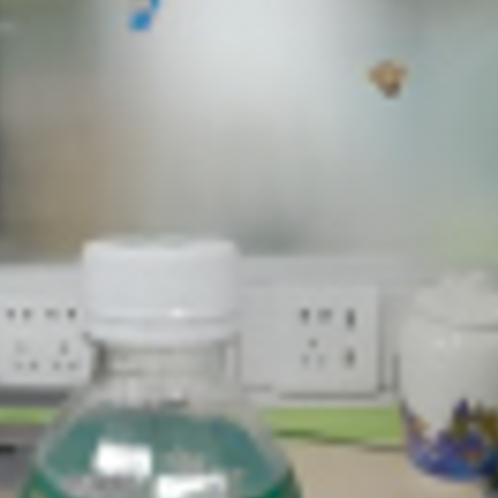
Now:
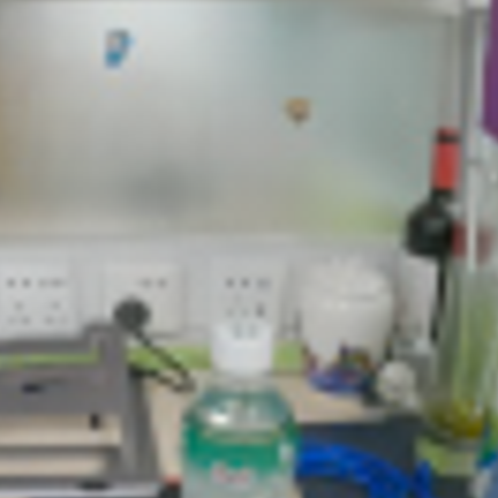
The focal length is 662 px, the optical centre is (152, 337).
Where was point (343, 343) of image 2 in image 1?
[460, 400]
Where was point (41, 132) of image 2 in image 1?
[53, 121]
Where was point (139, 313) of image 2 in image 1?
hidden
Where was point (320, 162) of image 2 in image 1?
[426, 152]
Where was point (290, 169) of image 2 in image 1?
[385, 163]
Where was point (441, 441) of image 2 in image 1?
out of view
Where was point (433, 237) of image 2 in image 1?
out of view
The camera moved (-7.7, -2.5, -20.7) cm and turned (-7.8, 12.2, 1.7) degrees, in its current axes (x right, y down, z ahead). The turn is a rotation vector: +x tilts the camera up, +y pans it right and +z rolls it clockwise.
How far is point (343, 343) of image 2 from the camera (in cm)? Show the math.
Match in image 1: (460, 400)
Lens distortion: too large to triangulate
Depth by eye ≈ 63.3 cm
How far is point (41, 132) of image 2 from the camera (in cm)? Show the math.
Match in image 1: (53, 121)
Lens distortion: too large to triangulate
Depth by eye ≈ 67.8 cm
